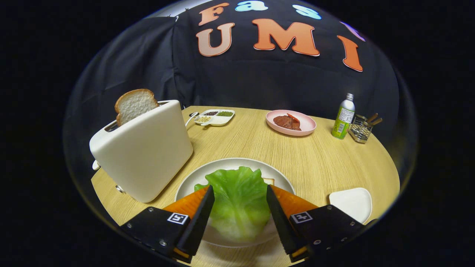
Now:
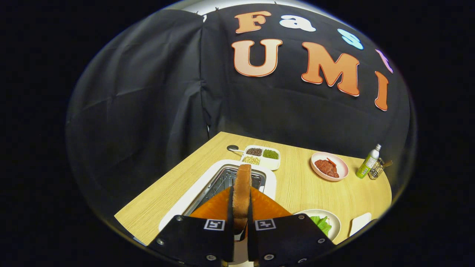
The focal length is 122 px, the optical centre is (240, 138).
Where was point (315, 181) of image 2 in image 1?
[268, 135]
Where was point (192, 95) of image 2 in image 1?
[166, 81]
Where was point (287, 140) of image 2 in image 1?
[254, 107]
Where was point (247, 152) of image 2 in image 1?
[203, 114]
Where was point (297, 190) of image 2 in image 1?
[241, 140]
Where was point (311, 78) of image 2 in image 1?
[264, 46]
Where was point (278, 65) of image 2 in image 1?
[232, 41]
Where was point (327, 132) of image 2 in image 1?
[293, 94]
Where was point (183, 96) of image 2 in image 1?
[159, 83]
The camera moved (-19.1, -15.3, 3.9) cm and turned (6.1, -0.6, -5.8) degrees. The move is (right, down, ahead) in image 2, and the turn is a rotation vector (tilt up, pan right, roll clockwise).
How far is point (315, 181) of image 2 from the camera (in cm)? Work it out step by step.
In image 1: (268, 135)
Lens distortion: too large to triangulate
Depth by eye: about 38.2 cm
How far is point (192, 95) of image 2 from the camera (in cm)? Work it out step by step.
In image 1: (166, 81)
Lens distortion: too large to triangulate
Depth by eye: about 77.0 cm
